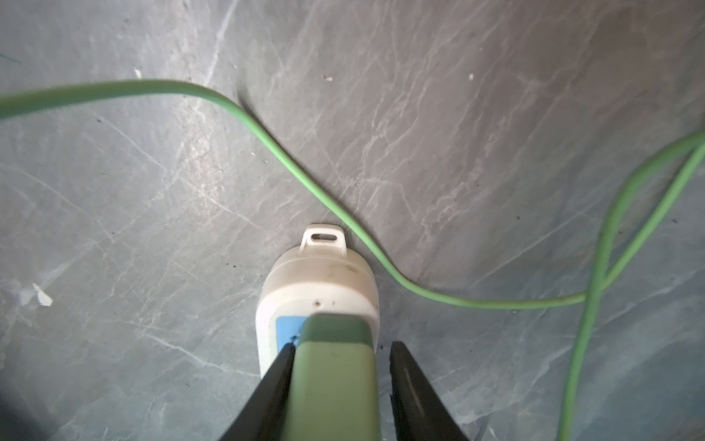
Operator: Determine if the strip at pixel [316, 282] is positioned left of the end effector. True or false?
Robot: True.
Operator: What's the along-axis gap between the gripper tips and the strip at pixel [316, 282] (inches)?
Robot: 0.4 inches.
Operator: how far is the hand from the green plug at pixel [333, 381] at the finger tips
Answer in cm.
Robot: 2.3 centimeters.
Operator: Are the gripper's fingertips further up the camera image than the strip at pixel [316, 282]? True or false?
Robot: False.
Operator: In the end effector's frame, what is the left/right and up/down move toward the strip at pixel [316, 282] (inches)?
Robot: Left by 0.4 inches, up by 1.0 inches.
